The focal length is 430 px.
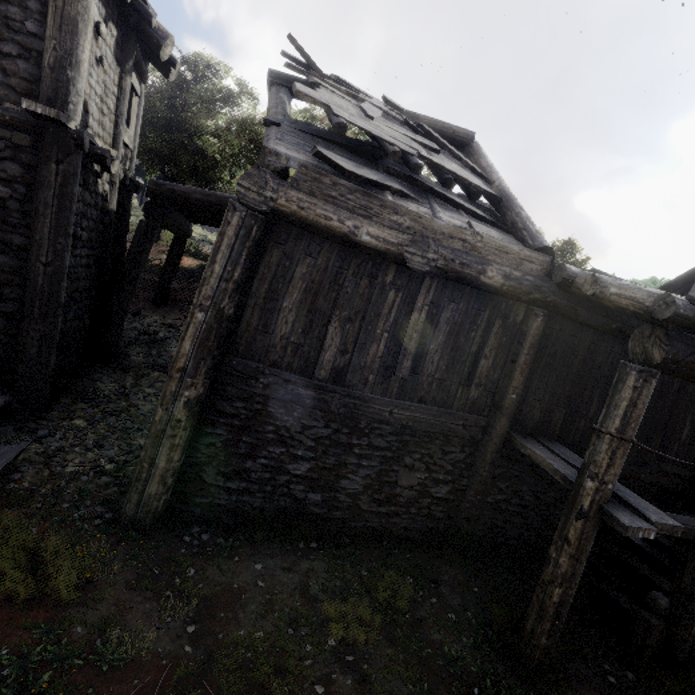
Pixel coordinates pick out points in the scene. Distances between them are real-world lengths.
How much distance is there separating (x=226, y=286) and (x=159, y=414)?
1935 mm

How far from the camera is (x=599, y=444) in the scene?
518 cm

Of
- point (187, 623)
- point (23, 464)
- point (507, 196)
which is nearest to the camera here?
point (187, 623)

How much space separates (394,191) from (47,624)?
22.9 feet

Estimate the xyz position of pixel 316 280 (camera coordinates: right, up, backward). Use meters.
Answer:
(-0.43, 0.97, -6.28)

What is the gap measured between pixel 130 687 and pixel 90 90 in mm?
8999

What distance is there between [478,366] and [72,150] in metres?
7.49

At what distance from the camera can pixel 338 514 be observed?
22.4 feet

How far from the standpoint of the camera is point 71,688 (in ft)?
12.1

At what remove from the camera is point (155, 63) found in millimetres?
11389

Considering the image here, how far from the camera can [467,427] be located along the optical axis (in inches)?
279

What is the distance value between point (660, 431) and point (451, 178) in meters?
6.34

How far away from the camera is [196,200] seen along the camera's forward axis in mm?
10048

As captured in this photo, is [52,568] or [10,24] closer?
[52,568]

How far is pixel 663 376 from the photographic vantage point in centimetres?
788

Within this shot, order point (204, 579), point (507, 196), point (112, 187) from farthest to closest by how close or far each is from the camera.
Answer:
point (112, 187) > point (507, 196) > point (204, 579)

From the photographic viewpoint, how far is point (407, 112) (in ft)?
34.0

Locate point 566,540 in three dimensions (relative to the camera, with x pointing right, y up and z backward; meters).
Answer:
(2.77, -2.44, -5.20)

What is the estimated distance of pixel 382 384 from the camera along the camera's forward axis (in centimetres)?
664

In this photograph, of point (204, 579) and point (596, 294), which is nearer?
point (204, 579)

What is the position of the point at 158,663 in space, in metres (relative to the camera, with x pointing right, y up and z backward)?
(-1.87, -3.14, -4.19)

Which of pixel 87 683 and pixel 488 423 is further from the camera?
pixel 488 423

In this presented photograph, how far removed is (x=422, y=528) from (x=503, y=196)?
6.49 meters
